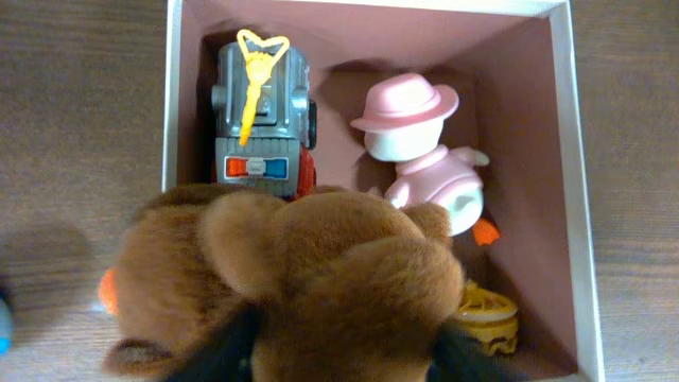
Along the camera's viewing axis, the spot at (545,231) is 18.8 centimeters out.
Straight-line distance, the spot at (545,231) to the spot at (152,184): 24.1 centimeters.
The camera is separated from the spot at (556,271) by 18.0 centimeters.
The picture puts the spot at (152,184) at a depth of 22.6 centimeters.
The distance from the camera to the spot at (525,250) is 20.4 centimeters.
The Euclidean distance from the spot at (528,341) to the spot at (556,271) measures 5.1 centimeters.
